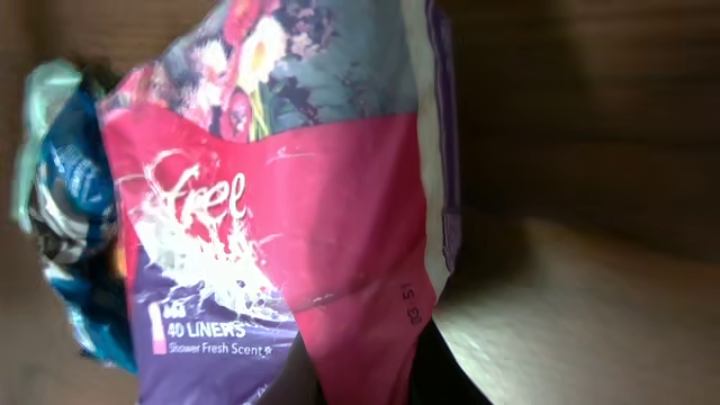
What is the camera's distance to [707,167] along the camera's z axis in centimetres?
9.5

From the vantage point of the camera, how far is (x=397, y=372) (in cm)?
6.1

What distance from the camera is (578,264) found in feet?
0.365

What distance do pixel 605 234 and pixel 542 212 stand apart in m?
0.018

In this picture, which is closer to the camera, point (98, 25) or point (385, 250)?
point (385, 250)

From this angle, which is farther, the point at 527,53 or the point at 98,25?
the point at 98,25

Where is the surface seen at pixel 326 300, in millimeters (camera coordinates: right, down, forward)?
(-5, 18, 66)

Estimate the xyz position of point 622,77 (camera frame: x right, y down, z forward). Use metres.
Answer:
(0.075, -0.035, 0.102)

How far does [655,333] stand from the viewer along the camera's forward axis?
0.339 ft

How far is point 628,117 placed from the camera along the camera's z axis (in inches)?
4.02

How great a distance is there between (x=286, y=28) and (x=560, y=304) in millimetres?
112

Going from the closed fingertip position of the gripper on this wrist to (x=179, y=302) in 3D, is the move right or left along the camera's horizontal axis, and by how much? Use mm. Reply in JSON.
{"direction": "left", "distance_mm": 55}

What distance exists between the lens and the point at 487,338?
127mm

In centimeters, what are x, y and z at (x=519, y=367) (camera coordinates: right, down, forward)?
(5.5, 5.6, 12.3)

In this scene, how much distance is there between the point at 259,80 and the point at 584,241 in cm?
10.3

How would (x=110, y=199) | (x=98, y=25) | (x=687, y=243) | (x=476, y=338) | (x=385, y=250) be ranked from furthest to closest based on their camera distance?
1. (x=98, y=25)
2. (x=110, y=199)
3. (x=476, y=338)
4. (x=687, y=243)
5. (x=385, y=250)

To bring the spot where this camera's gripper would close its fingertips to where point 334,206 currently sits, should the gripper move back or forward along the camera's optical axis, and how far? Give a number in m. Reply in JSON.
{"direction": "back", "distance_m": 0.027}

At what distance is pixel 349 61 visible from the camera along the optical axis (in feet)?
0.228

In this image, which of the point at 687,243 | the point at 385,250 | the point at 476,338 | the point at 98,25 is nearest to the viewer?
the point at 385,250

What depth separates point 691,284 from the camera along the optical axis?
9.9 cm

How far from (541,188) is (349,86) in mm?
77

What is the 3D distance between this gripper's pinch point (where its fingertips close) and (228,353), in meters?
0.041

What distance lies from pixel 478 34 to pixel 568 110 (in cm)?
3.8

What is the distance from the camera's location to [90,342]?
7.91 inches

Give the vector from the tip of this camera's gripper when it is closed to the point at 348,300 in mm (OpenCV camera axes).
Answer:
(-1, -17, -30)

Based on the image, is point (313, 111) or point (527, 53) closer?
point (313, 111)
